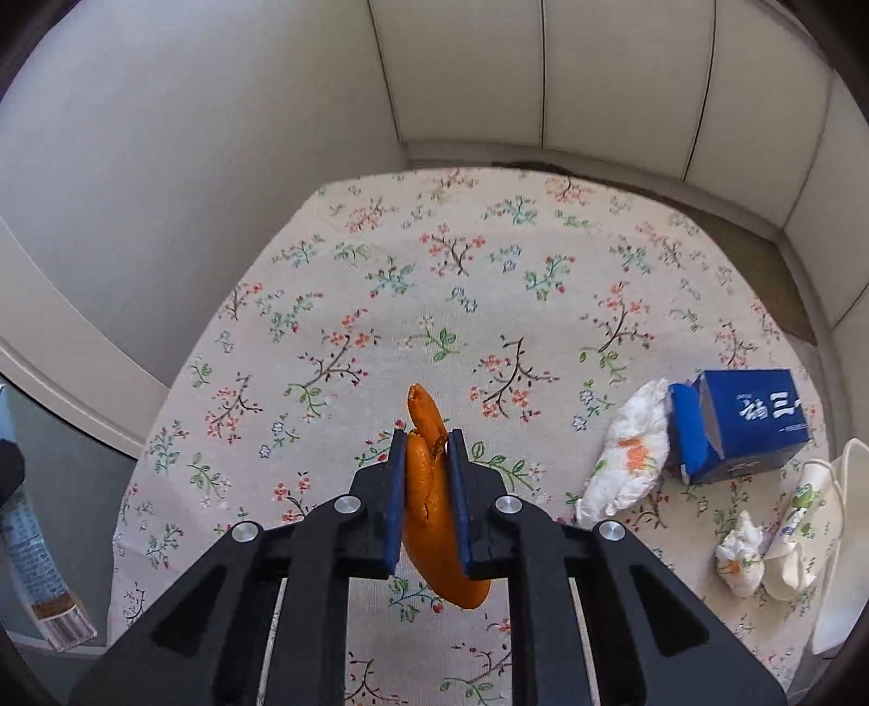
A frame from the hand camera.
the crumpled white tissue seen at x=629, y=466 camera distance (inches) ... 5.5
